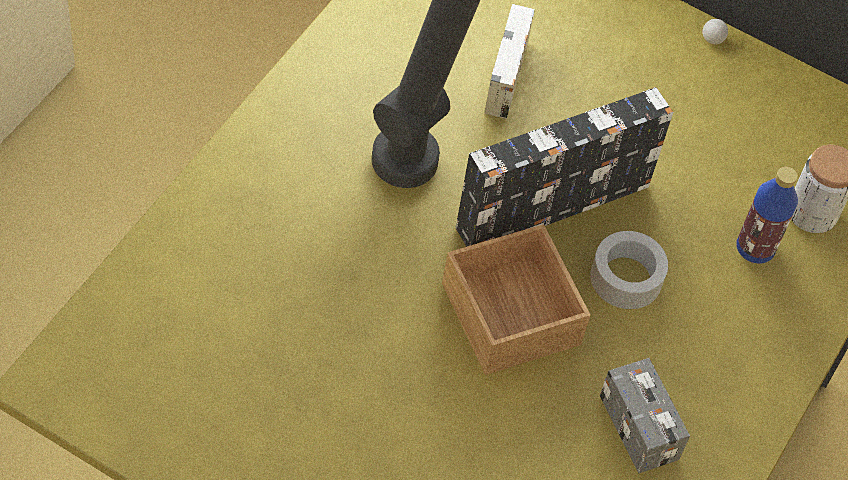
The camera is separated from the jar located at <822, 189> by 9.2 feet.
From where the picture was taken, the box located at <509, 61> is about 9.6 feet away.
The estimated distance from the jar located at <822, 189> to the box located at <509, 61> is 1.7 feet.
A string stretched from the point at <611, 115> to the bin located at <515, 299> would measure 1.0 feet.
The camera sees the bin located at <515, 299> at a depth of 9.1 feet.
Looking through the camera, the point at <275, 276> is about 9.1 feet away.
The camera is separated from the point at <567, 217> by 9.4 feet.
